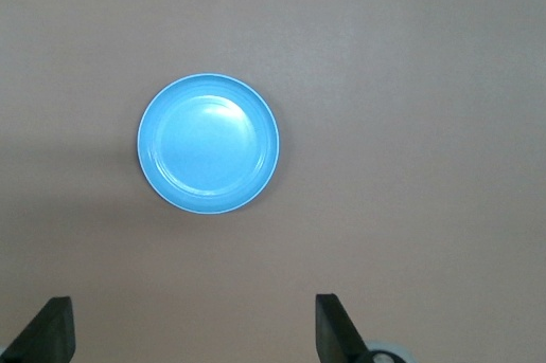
Ignore everything else; how wide is the blue plate, in centimeters? 19.7
